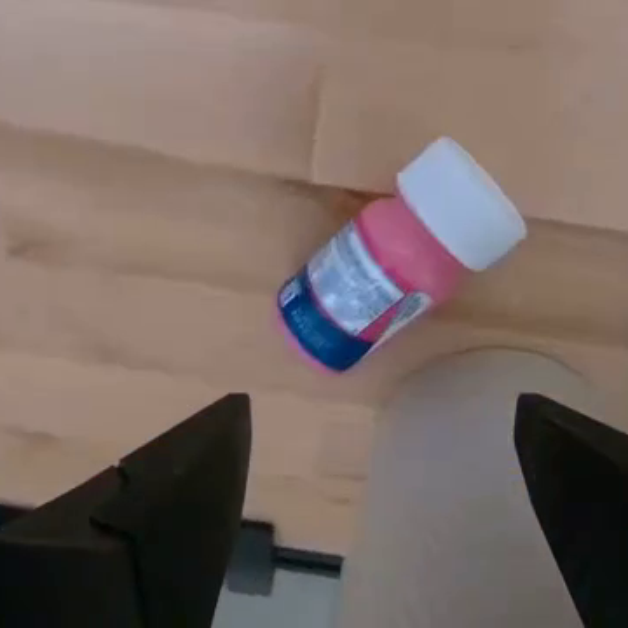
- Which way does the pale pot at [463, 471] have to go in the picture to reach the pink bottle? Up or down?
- Up
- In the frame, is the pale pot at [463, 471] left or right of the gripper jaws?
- Right
